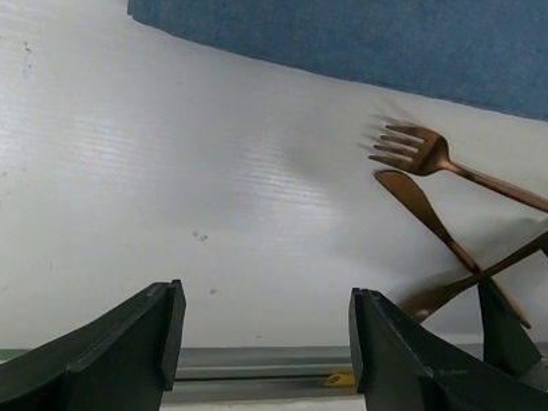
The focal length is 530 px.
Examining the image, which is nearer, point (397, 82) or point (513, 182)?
point (397, 82)

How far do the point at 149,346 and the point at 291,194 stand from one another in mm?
174

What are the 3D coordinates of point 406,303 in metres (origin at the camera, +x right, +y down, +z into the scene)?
(0.092, 0.068, 0.358)

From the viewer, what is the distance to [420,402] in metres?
0.077

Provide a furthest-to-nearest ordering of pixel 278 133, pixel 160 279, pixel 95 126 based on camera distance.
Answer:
pixel 160 279, pixel 278 133, pixel 95 126

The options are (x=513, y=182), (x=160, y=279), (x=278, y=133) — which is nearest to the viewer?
(x=278, y=133)

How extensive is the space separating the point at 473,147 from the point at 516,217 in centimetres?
7.1

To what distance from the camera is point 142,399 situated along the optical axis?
0.389ft

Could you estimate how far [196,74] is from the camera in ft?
0.798

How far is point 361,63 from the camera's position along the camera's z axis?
0.825 ft

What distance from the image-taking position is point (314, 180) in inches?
11.32

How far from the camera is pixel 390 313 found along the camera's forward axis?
0.117 metres

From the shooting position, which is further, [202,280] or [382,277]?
[382,277]

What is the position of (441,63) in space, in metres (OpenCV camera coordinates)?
(0.082, -0.069, 0.260)

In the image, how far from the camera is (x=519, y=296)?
386 mm

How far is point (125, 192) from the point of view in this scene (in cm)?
26.3

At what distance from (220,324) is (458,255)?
0.531 feet

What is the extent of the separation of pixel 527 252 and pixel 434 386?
0.317 meters

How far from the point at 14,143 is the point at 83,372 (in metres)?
0.183

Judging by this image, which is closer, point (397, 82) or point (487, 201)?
point (397, 82)

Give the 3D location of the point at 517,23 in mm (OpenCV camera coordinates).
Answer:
(119, -89, 259)

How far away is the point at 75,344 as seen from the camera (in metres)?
0.098

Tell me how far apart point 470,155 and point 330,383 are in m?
0.194
